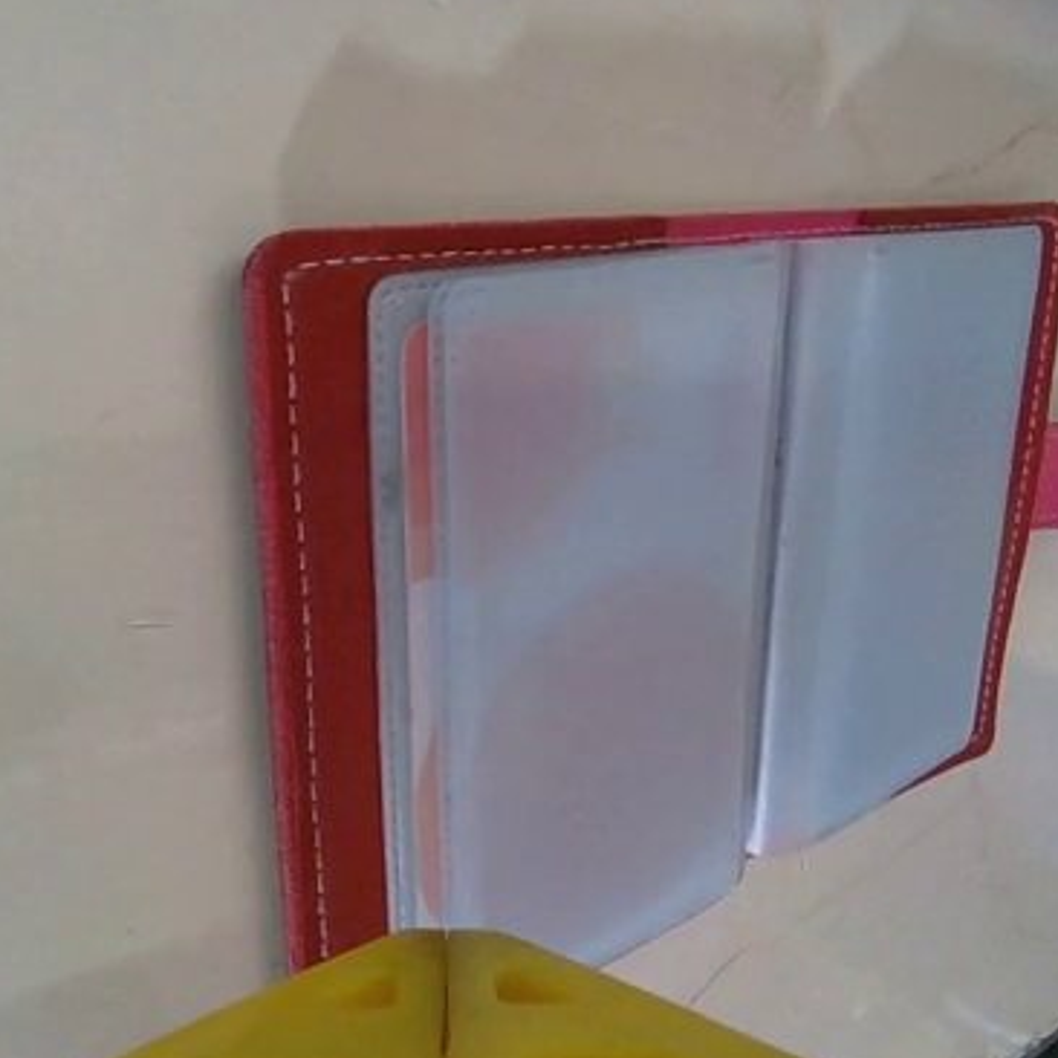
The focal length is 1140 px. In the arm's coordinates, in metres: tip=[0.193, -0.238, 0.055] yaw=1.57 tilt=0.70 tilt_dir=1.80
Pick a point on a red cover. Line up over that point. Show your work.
Red cover: pixel (307, 278)
Spot straight below the gripper: (221, 815)
Offset right in the picture ≈ 0.009 m
Offset up in the picture ≈ 0.056 m
Picture right, in the arm's axes = (cos(yaw), sin(yaw)) = (cos(1.57), sin(1.57)) = (0.001, 1.000)
Picture up, in the arm's axes = (-sin(yaw), cos(yaw)) = (-1.000, 0.001)
Move = offset right × picture right + offset up × picture up = 0.009 × (0.001, 1.000) + 0.056 × (-1.000, 0.001) = (-0.056, 0.009) m
New position = tip + move = (0.193, -0.238) + (-0.056, 0.009) = (0.137, -0.229) m
Distance to move = √((-0.056)² + 0.009²) = 0.057 m
Lined up to begin with (within 0.02 m)? 0.057 ≥ 0.02, so no
